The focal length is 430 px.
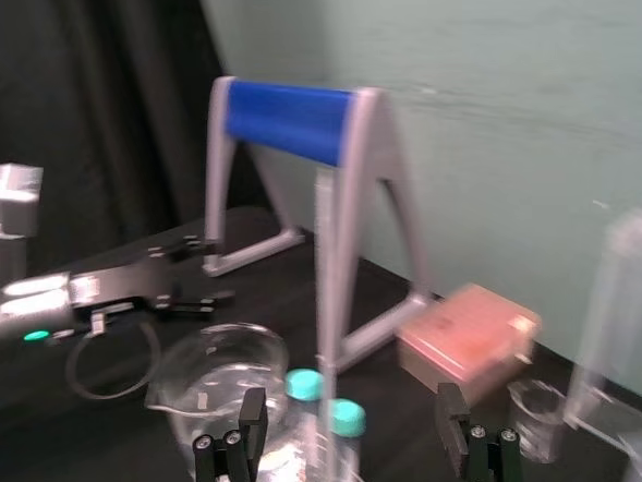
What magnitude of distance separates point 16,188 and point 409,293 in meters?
0.43

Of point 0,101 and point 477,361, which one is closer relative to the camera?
point 477,361

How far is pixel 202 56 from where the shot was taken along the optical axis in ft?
3.28

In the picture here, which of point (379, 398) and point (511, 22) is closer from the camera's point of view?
point (379, 398)

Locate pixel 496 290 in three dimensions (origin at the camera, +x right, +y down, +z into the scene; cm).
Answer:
(33.6, 9.5, 81.3)

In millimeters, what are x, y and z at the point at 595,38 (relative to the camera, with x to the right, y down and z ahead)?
(347, -256, 538)

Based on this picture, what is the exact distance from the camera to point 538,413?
0.35 m

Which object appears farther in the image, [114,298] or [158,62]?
[158,62]

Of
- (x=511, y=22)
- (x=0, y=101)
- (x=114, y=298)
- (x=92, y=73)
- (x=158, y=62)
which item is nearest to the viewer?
(x=114, y=298)

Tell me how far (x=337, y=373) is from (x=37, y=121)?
1.03 m

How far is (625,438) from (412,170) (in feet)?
2.03

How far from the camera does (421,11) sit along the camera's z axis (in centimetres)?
72.9

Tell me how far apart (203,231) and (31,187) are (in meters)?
0.49

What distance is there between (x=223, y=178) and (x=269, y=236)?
0.597 ft

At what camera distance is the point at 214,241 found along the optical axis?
0.48m

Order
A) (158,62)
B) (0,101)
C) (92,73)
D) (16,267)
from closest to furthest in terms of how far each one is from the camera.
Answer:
(16,267) < (158,62) < (92,73) < (0,101)

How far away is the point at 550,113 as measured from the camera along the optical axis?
61.4 cm

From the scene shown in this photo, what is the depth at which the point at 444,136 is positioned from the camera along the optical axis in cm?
78.3

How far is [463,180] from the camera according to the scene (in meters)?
0.78

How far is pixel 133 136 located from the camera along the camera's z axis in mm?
1022

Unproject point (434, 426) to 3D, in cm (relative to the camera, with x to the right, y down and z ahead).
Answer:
(10.2, 16.8, 38.1)

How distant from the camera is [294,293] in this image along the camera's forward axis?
0.59 metres

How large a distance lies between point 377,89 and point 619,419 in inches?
13.83
